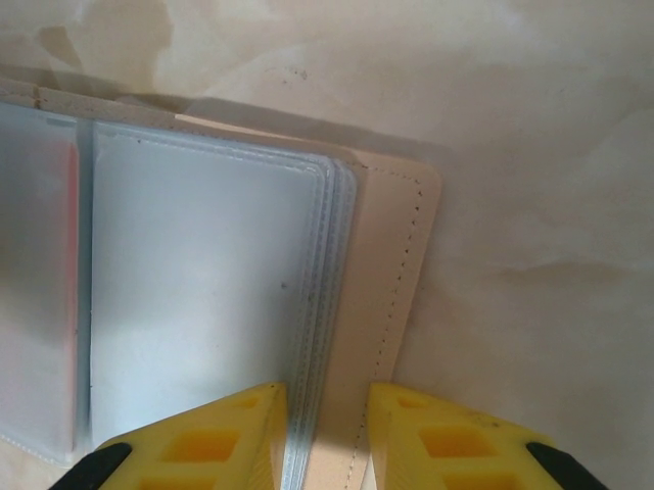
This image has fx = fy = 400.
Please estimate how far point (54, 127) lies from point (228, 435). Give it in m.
0.076
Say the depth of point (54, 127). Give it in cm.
8.8
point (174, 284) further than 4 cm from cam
Yes.
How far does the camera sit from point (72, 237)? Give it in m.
0.094
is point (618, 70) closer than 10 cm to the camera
Yes.
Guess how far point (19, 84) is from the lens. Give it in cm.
10.6
